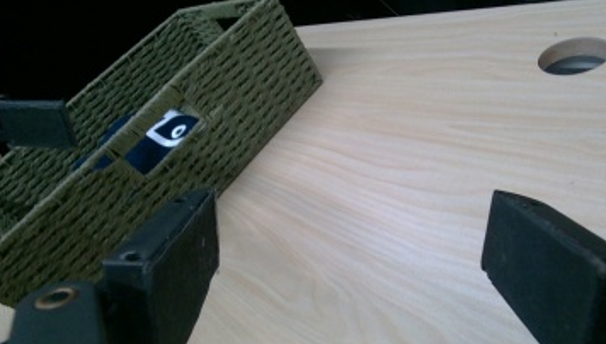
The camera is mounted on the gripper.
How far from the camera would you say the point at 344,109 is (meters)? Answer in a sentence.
Measured from the camera, the point at 344,109 is 0.405 meters away.
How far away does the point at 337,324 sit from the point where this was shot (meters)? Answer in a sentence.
The depth of the point at 337,324 is 0.242 meters.
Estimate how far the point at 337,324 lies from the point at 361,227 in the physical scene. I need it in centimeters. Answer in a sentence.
A straight line from the point at 361,227 to the point at 337,324 would be 7.7 centimeters long.
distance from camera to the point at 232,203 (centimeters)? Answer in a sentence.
The depth of the point at 232,203 is 39.2 centimeters.
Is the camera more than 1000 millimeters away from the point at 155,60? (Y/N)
N
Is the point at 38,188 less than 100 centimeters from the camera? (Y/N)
Y
